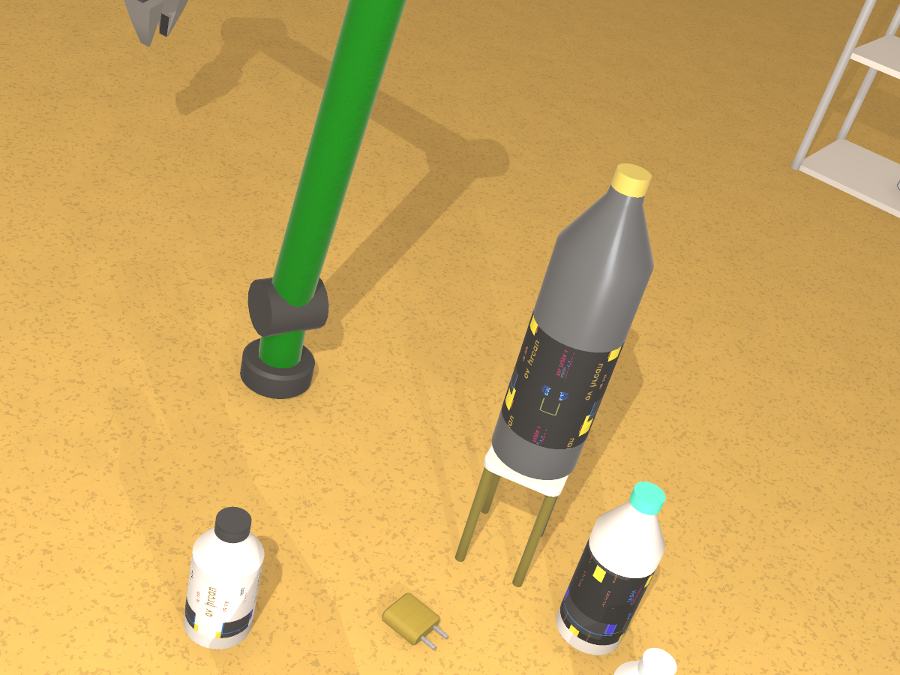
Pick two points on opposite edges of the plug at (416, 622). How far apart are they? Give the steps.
Real size ~ 3.9 cm
Opposite edges: (404, 638), (429, 608)
Size in pixels = sqrt((429 - 404)**2 + (638 - 608)**2) = 39 px
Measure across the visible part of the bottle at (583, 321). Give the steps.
Real size ~ 8.5 cm
Opposite edges: (536, 303), (625, 338)
Size in pixels = sqrt((625 - 536)**2 + (338 - 303)**2) = 96 px
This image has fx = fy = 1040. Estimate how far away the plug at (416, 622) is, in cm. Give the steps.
Depth = focal length * real size / size in pixels = 1040 * 3.9 / 39 = 104.0 cm
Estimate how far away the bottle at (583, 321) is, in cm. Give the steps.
Depth = focal length * real size / size in pixels = 1040 * 8.5 / 96 = 92.1 cm
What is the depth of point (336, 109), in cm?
100.3
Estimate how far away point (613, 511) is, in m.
0.977
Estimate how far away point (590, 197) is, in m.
1.899
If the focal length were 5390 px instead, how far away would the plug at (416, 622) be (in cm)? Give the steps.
Depth = focal length * real size / size in pixels = 5390 * 3.9 / 39 = 539.0 cm
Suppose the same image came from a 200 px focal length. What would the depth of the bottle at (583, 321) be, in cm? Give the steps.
Depth = focal length * real size / size in pixels = 200 * 8.5 / 96 = 17.7 cm
